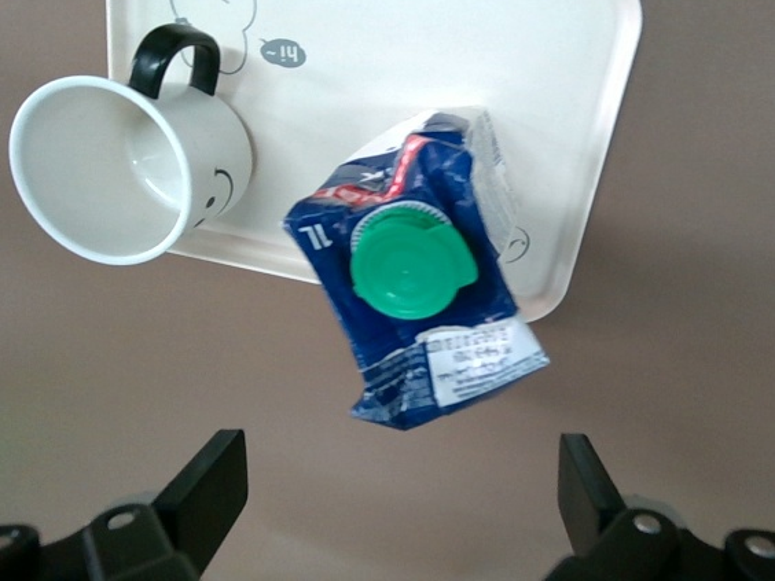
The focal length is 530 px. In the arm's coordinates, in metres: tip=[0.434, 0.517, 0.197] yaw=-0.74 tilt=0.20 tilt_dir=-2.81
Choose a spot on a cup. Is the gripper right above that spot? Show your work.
Cup: at (120, 168)
Where the gripper would land: (452, 256)
Gap right in the image: about -0.207 m
Gap up in the image: about 0.063 m
Image right, in the arm's axes = (cos(yaw), sin(yaw)) = (cos(-0.74), sin(-0.74)) = (0.738, -0.674)
Image up, in the arm's axes = (-sin(yaw), cos(yaw)) = (0.674, 0.738)
Move = gap right * image right + gap up * image up = -0.207 * (0.738, -0.674) + 0.063 * (0.674, 0.738) = (-0.110, 0.186) m
New position = tip + move = (0.434, 0.517) + (-0.110, 0.186) = (0.324, 0.703) m
Distance to move = sqrt((-0.110)^2 + 0.186^2) = 0.216 m
Lined up (within 0.02 m)? 0.216 >= 0.02, so no
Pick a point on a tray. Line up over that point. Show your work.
Tray: at (349, 25)
Where the gripper would land: (452, 256)
Gap right in the image: about -0.060 m
Gap up in the image: about 0.144 m
Image right, in the arm's axes = (cos(yaw), sin(yaw)) = (cos(-0.74), sin(-0.74)) = (0.738, -0.674)
Image up, in the arm's axes = (-sin(yaw), cos(yaw)) = (0.674, 0.738)
Move = gap right * image right + gap up * image up = -0.060 * (0.738, -0.674) + 0.144 * (0.674, 0.738) = (0.053, 0.147) m
New position = tip + move = (0.434, 0.517) + (0.053, 0.147) = (0.487, 0.664) m
Distance to move = sqrt(0.053^2 + 0.147^2) = 0.156 m
Lined up before the move (within 0.02 m)? 0.156 >= 0.02, so no
